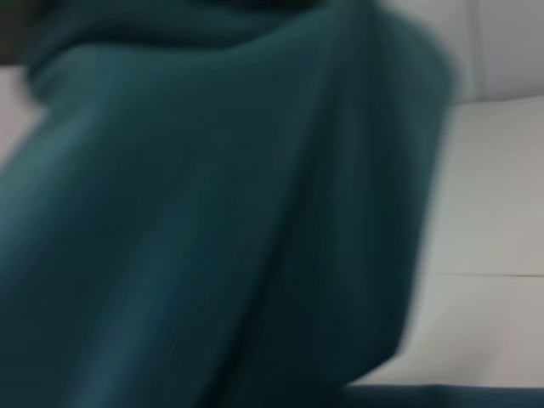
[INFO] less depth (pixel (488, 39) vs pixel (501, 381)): pixel (501, 381)
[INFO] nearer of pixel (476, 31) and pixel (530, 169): pixel (530, 169)
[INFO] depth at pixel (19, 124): 0.68 meters
